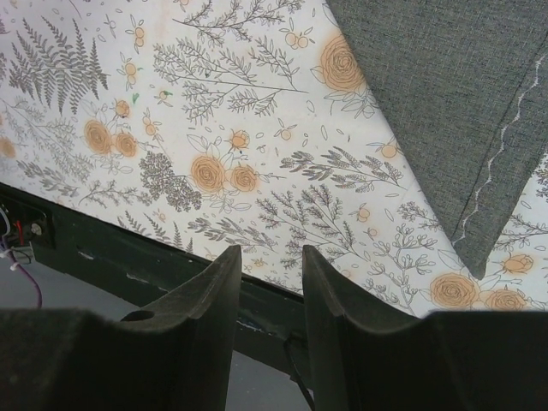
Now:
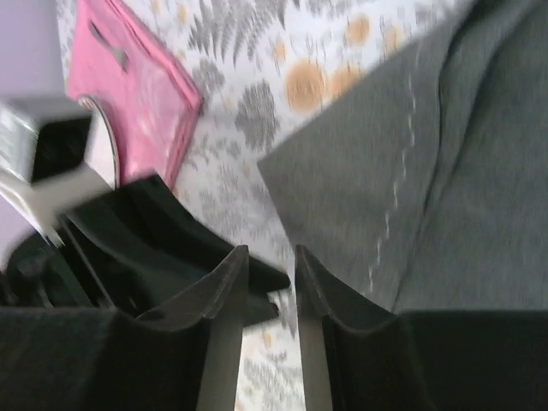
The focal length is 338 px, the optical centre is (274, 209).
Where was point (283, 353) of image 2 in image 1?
[207, 0]
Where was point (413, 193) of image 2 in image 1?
out of view
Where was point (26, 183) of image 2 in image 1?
out of view
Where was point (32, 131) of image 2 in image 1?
out of view
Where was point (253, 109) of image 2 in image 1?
out of view
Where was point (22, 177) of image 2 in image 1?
out of view
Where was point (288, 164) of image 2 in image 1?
out of view
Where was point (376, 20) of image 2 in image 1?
out of view
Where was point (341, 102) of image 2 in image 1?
out of view
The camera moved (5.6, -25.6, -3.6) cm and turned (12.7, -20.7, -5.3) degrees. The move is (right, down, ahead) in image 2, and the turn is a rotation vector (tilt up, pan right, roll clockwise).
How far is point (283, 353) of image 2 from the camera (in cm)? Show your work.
Match in image 1: (207, 0)
Lens distortion: small
Without the rotation = (207, 0) rotated by (-12.7, 20.7, 5.3) degrees = (346, 93)
Shift in y = 93 − 353 = -260 px
Pixels from centre = 93 − 209 = -116 px
Depth = (focal length × move down − pixels from centre × move ahead) ÷ shift = (338 × (-25.6) − (-116) × (-3.6)) ÷ (-260) = (-8652.8 − 417.6) ÷ (-260) = -9070.4 ÷ (-260) = 34.9 cm
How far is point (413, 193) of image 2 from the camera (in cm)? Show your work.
Match in image 1: out of view, so can't triangulate
Depth by eye ≈ 22.2 cm
